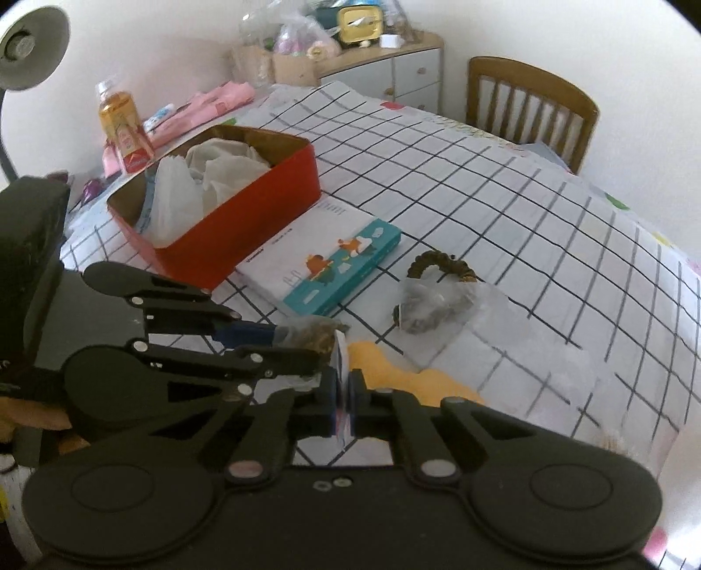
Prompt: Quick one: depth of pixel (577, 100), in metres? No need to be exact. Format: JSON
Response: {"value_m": 0.57}

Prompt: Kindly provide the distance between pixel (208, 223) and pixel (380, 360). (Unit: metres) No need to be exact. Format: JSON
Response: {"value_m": 0.17}

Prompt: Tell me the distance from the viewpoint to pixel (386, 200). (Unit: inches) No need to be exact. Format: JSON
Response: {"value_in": 13}

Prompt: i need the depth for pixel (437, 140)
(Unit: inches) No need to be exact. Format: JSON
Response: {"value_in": 16}

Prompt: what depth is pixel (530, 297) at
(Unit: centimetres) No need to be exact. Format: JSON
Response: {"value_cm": 24}

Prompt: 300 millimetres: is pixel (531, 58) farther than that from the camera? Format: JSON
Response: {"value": true}

